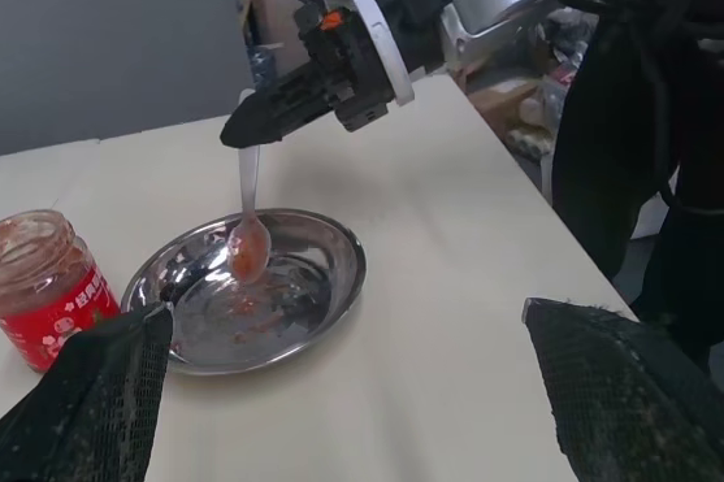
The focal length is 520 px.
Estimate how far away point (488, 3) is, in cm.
26.8
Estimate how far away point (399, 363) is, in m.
0.254
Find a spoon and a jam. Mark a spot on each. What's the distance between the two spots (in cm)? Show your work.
Spoon: at (250, 217), depth ≈ 32.8 cm
Jam: at (24, 247), depth ≈ 25.7 cm
Offset in the image plane ≈ 10.9 cm
Depth offset = 32.8 - 25.7 = 7.1 cm
Straight-line distance = sqrt(offset in the image plane^2 + depth offset^2) = sqrt(10.9^2 + 7.1^2) = 13.0 cm
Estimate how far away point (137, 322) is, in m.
0.083
